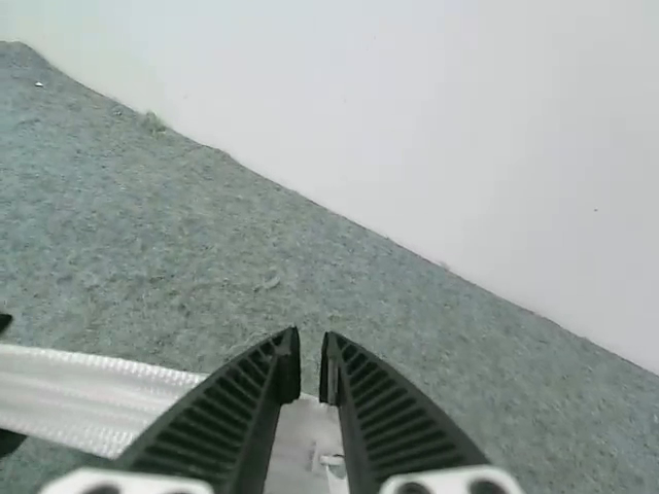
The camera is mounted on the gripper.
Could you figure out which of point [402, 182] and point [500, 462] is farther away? Point [402, 182].
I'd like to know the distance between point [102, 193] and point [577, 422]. 47.4cm.
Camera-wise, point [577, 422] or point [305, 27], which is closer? Point [577, 422].
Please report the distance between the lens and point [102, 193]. 44.4cm.
